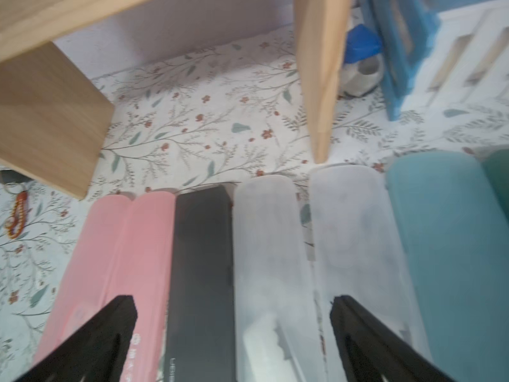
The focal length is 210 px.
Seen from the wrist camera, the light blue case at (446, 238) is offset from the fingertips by eight inches right.
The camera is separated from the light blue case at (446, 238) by eight inches.
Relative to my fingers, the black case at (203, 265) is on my left.
